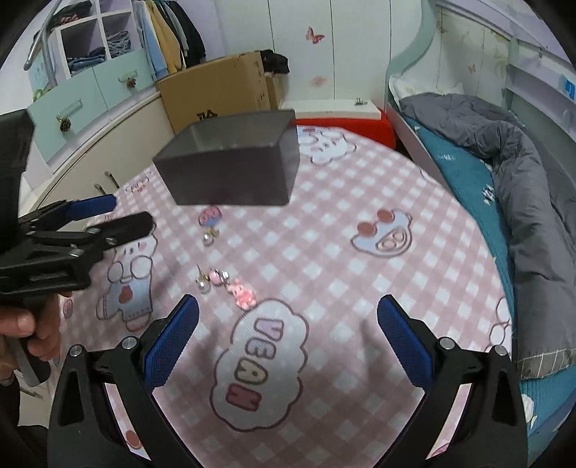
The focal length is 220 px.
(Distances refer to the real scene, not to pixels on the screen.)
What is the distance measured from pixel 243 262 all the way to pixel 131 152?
0.88 m

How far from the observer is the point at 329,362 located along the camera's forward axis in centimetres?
12.4

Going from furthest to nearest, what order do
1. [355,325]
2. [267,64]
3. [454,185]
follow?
[267,64], [454,185], [355,325]

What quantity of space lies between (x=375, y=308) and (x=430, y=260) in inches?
2.66

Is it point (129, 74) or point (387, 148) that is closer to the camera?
point (387, 148)

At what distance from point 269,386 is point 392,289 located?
11.1 cm

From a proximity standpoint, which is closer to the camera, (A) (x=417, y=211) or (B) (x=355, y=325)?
(B) (x=355, y=325)

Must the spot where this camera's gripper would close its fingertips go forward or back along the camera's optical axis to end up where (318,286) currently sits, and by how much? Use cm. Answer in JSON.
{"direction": "forward", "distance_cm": 3.1}

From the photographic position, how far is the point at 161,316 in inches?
6.14

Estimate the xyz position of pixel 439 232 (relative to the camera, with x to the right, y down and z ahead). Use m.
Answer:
(0.145, -0.003, 0.175)

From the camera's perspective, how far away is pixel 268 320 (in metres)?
0.15

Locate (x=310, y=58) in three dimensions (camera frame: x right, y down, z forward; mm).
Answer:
(154, -1181, 1146)

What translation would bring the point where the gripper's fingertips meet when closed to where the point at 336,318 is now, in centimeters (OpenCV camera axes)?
(3.2, 2.1, 1.4)

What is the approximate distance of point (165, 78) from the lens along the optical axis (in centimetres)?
71.3

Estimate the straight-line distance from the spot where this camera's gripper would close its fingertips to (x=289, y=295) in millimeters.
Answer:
31

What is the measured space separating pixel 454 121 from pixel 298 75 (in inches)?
41.40

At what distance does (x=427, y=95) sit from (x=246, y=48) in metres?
1.22

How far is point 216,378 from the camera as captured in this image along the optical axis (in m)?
0.12

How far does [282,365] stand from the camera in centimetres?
12.6

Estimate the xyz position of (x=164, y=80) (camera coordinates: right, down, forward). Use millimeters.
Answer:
(-554, -695, 708)

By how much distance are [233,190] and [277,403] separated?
18.7 cm

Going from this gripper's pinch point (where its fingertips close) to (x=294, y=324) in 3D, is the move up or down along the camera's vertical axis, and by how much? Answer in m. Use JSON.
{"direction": "down", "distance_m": 0.025}

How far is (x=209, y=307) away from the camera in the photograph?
159mm

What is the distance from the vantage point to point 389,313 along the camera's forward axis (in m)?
0.09

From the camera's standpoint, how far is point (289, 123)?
0.20 m

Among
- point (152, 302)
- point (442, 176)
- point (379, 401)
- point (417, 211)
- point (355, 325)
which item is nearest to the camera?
point (379, 401)

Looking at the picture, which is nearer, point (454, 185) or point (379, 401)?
point (379, 401)
